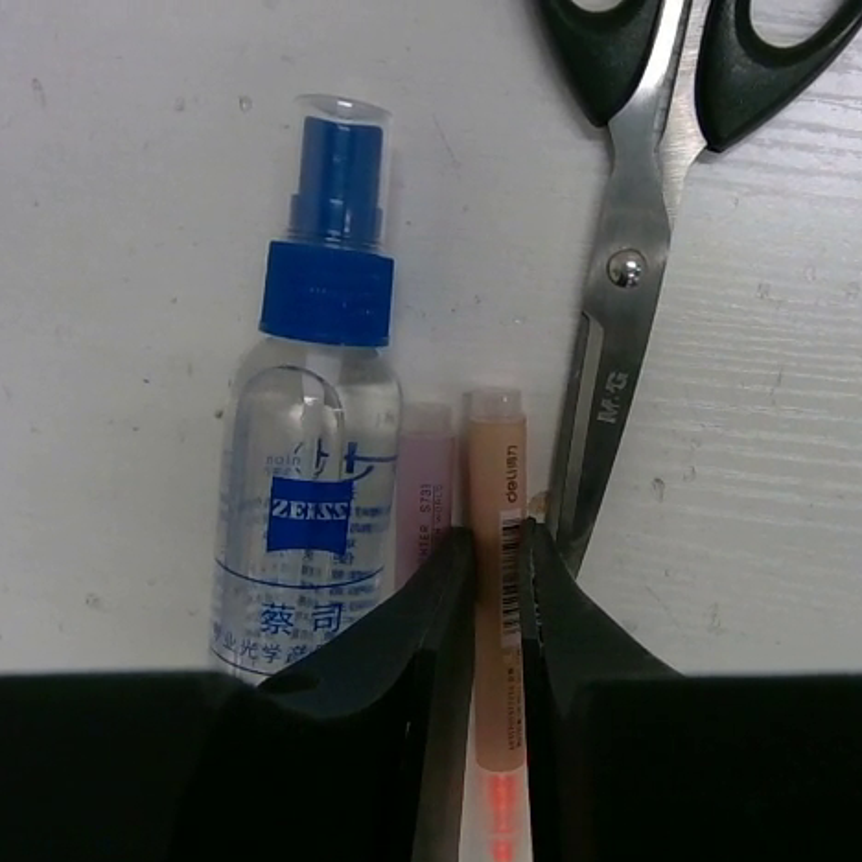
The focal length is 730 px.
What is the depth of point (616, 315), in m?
0.140
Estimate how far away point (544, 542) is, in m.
0.131
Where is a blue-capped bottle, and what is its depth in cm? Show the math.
Position in the image: (312, 422)
Edge pixels: (235, 384), (400, 397)
Apparent span = √((400 - 235)² + (397 - 384)²) = 166 px
Physical span ≈ 3.0 cm
Depth = focal length · physical span / apparent span = 730 · 3.0 / 166 = 13.2 cm
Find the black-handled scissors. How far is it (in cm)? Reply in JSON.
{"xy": [680, 78], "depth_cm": 12.9}
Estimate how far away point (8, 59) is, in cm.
14.4
